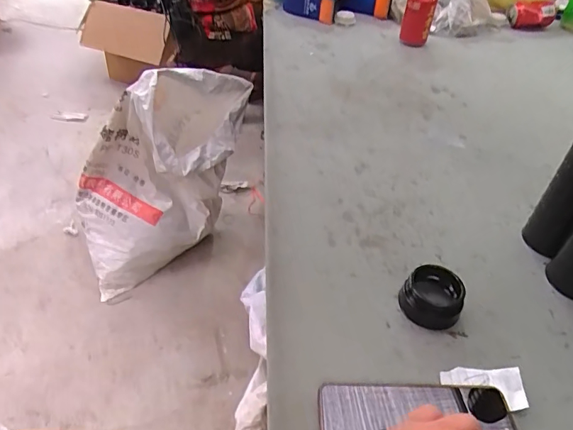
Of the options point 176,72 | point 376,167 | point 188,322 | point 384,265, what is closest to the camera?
point 384,265

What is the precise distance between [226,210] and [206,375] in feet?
2.008

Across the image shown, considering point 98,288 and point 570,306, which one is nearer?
point 570,306

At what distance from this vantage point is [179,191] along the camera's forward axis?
134.5 cm

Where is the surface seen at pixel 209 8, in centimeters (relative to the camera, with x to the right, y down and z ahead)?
(-25.9, -69.4, 149.0)

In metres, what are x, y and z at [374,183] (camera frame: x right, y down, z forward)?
(0.124, -0.045, 0.627)

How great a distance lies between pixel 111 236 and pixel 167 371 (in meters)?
0.433

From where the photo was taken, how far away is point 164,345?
1.205 m

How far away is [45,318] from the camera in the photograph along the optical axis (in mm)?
1266

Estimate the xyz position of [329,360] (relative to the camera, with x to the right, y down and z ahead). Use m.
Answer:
(0.041, 0.137, 0.420)

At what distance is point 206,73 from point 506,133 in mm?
774

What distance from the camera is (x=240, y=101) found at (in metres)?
1.212

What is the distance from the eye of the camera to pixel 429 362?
16.81 inches

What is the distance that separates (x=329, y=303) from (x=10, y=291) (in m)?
1.258

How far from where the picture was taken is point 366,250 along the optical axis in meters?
0.530

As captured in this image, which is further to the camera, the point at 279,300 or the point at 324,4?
the point at 324,4

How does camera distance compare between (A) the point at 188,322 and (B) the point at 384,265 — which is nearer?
(B) the point at 384,265

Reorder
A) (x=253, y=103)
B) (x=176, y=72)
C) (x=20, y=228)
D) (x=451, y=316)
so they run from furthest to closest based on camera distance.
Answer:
(x=253, y=103) → (x=20, y=228) → (x=176, y=72) → (x=451, y=316)

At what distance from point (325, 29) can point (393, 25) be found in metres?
0.167

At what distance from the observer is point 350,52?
909 millimetres

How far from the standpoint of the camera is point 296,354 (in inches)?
16.50

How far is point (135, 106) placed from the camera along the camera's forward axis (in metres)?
1.119

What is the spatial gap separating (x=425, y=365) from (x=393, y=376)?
35 millimetres
